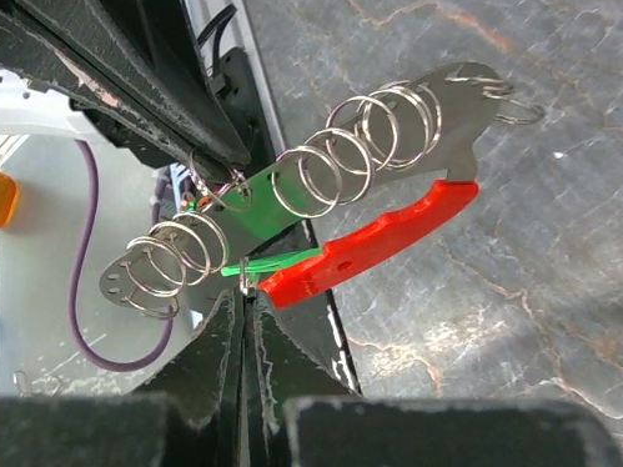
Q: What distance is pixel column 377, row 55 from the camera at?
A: 40.7 cm
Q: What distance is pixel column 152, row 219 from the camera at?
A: 50.2 cm
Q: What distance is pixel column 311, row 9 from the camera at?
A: 46.1 cm
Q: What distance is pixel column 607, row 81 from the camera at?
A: 31.2 cm
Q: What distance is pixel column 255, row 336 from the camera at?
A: 10.8 cm
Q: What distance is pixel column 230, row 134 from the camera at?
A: 16.8 cm
